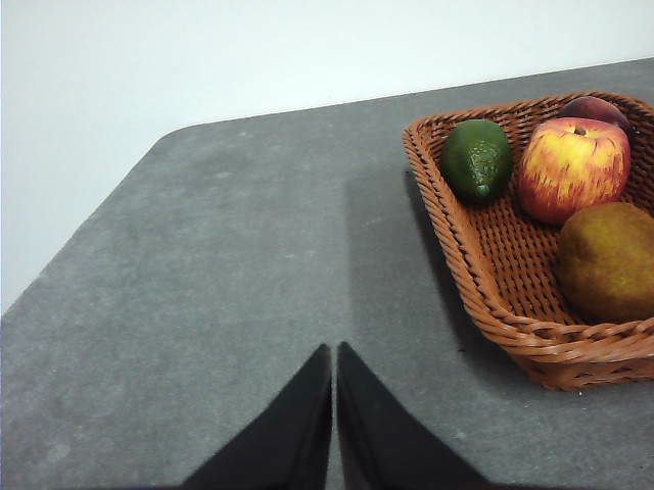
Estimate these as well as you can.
To shift a zoomed-in viewing window from the green avocado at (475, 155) over to the apple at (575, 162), would the window move left or right? -> Right
Suppose a hand passes sideways just in front of the lens, blocking the apple later than the green avocado. From which side, right or left, did it enter? -> Left
